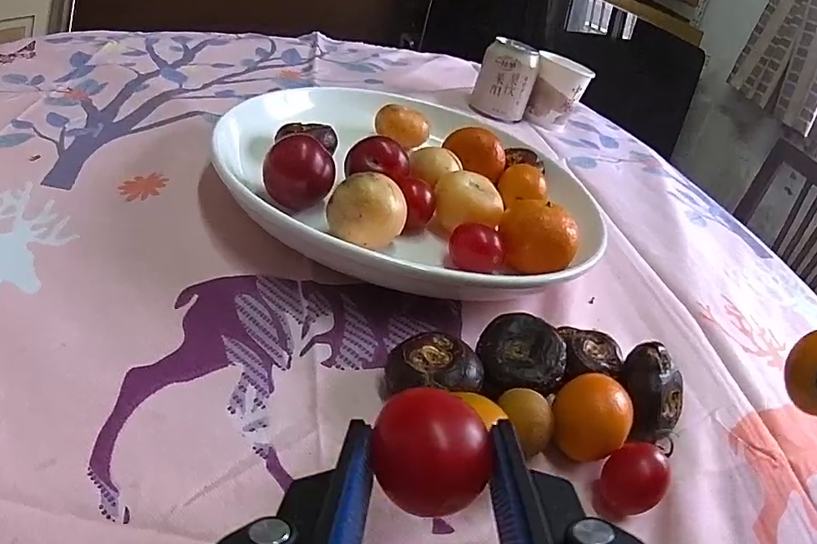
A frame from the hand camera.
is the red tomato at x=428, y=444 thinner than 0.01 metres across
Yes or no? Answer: No
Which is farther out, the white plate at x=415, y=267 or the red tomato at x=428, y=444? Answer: white plate
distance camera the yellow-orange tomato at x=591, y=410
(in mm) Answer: 194
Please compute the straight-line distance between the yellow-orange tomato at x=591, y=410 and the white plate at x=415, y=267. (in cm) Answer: 9.4
